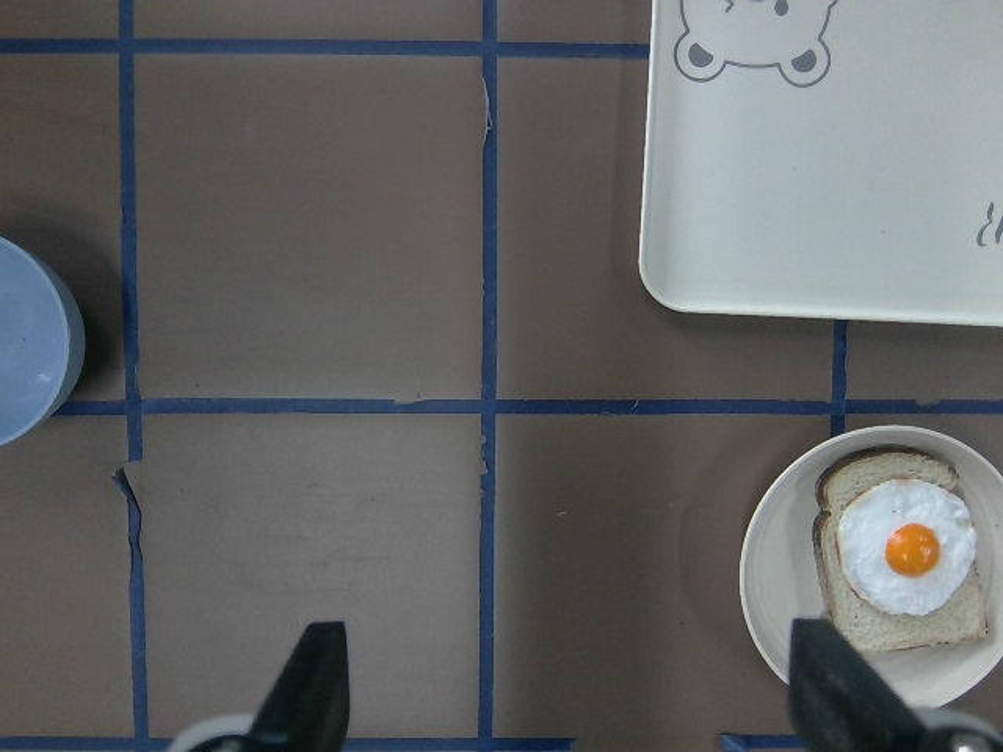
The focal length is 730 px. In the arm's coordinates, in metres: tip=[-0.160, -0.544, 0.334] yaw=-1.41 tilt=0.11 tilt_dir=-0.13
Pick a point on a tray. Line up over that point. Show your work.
Tray: at (823, 148)
Where the gripper would land: (513, 457)
Error right in the picture: about 0.211 m
Error up in the picture: about 0.205 m
Picture right, in the arm's axes = (cos(yaw), sin(yaw)) = (cos(-1.41), sin(-1.41)) = (0.160, -0.987)
Picture up, in the arm's axes = (-sin(yaw), cos(yaw)) = (0.987, 0.160)
Move = error right * picture right + error up * picture up = 0.211 * (0.160, -0.987) + 0.205 * (0.987, 0.160) = (0.236, -0.175) m
New position = tip + move = (-0.160, -0.544) + (0.236, -0.175) = (0.076, -0.719) m
Length of the move = sqrt(0.236^2 + (-0.175)^2) = 0.294 m
Already lined up (within 0.02 m)? 0.294 >= 0.02, so no
